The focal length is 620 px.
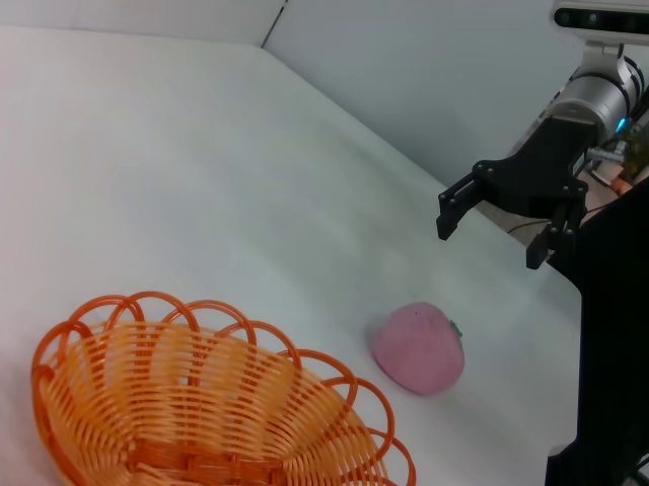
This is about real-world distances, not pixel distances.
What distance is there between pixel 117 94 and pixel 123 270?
22.8cm

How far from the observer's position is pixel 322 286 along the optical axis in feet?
1.510

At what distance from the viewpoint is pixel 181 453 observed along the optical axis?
267mm

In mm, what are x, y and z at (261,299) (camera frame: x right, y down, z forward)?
(-37, 35, 404)

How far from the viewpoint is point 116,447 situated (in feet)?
0.824

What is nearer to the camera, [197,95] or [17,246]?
[17,246]

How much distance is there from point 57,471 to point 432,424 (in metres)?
0.236

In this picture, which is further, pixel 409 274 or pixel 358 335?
pixel 409 274

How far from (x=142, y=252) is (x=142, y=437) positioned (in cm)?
14.1

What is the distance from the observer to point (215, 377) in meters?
0.289

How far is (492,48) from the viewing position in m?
0.797

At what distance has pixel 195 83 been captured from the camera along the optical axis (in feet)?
2.104

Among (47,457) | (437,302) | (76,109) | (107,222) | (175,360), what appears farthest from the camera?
(437,302)

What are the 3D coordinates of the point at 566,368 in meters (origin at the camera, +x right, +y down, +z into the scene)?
(0.234, 0.116, 0.587)

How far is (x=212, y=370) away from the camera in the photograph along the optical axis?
11.39 inches

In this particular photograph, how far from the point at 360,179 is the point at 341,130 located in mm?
137

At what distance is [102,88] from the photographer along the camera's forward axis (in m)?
0.516

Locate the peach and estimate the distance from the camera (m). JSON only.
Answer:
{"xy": [418, 347], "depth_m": 0.400}
